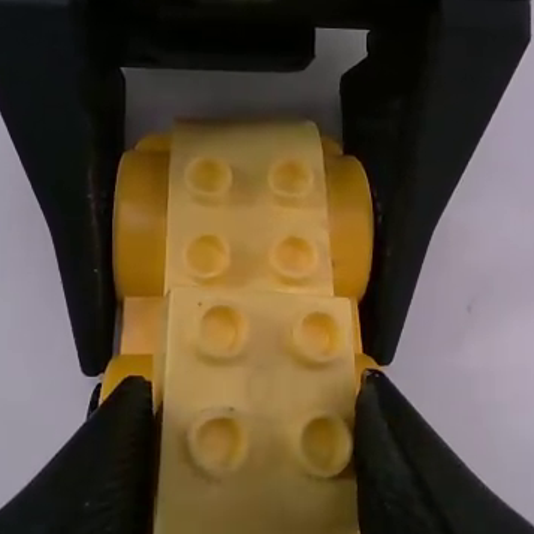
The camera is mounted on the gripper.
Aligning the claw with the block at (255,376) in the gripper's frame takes 0 millimetres right and 7 millimetres up.
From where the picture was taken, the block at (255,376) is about 92 millimetres away.
